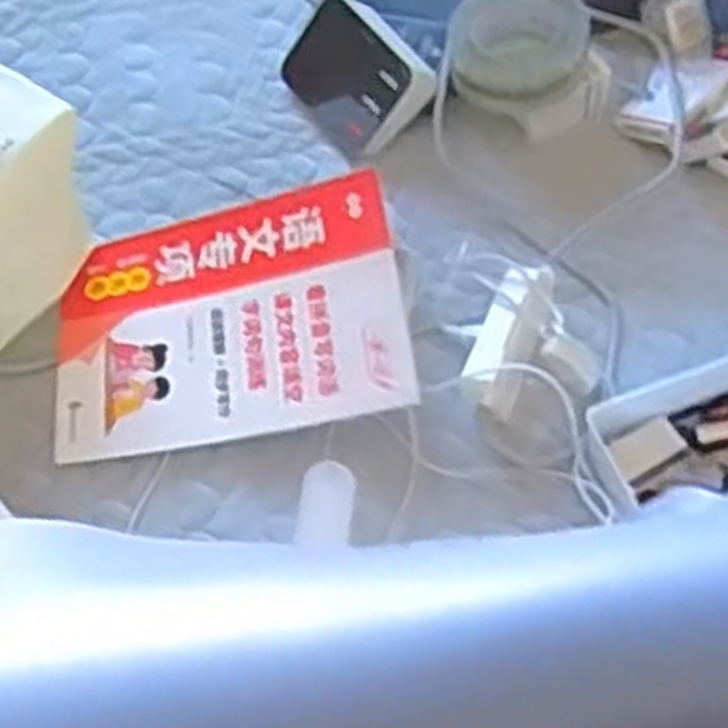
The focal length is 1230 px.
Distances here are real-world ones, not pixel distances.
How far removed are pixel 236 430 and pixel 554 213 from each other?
0.33 meters

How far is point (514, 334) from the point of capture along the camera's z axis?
37.57 inches

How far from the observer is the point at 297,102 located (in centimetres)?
114.8

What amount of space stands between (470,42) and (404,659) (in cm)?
79.3

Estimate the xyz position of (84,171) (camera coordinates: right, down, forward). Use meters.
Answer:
(-0.257, -0.177, 1.103)

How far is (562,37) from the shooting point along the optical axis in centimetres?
105.3

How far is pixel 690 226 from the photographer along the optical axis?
1045 mm

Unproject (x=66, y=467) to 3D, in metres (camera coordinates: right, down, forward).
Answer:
(-0.234, 0.081, 0.956)

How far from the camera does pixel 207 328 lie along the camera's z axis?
996 mm

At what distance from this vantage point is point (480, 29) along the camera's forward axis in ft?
3.51

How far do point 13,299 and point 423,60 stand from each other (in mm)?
432

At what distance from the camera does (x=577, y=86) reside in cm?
110.1

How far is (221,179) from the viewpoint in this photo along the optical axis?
3.628ft

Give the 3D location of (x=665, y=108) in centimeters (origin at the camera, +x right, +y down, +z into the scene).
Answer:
(26.0, -22.2, 107.7)

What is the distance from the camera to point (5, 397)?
99.1 centimetres
